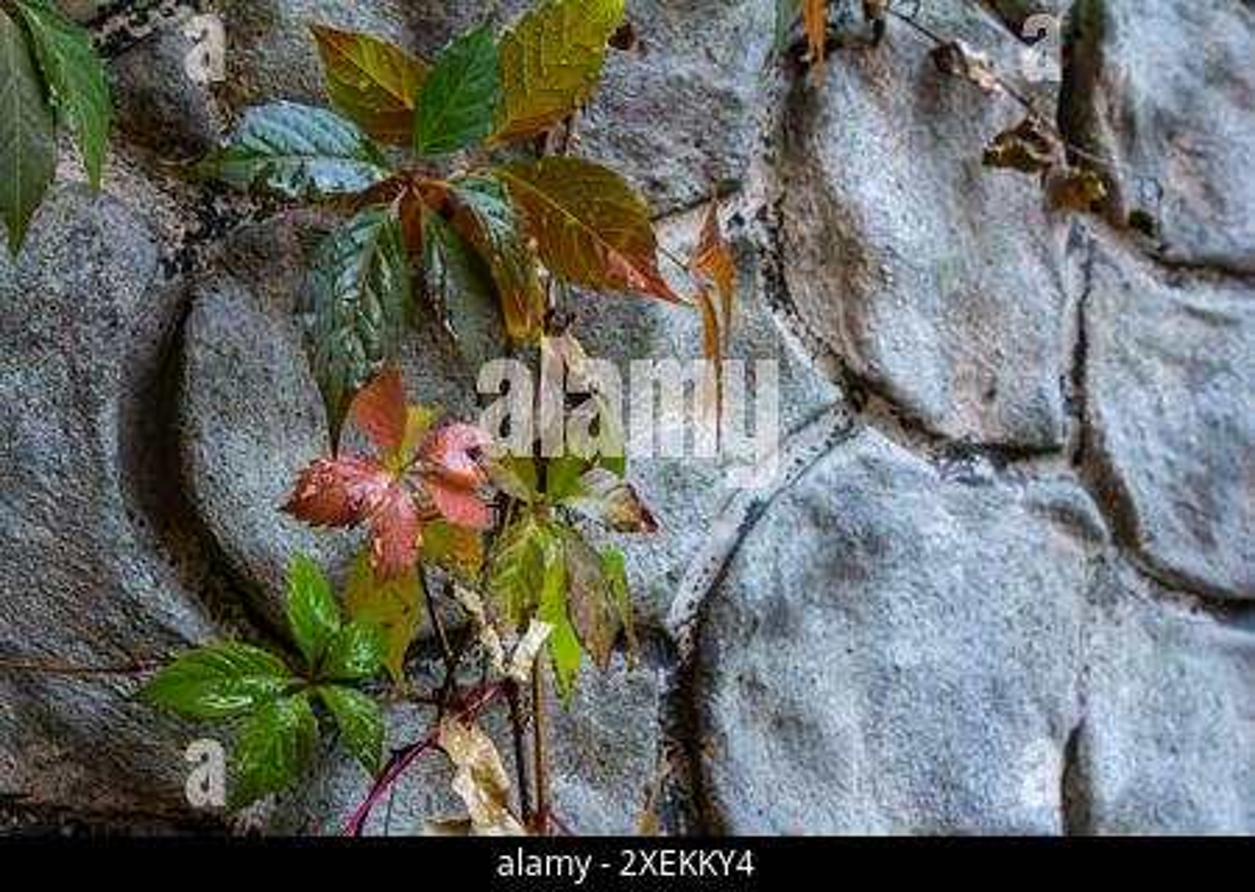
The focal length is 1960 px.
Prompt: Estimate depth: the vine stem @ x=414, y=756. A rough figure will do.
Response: The vine stem @ x=414, y=756 sits 32 in from the camera.

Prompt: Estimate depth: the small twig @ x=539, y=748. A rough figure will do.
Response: The small twig @ x=539, y=748 sits 32 in from the camera.

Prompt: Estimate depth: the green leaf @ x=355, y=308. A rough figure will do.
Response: The green leaf @ x=355, y=308 sits 29 in from the camera.

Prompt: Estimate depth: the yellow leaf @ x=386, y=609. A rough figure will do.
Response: The yellow leaf @ x=386, y=609 sits 31 in from the camera.

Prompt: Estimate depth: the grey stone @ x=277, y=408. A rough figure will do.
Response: The grey stone @ x=277, y=408 sits 32 in from the camera.

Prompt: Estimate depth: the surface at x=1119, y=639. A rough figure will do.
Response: The surface at x=1119, y=639 sits 40 in from the camera.

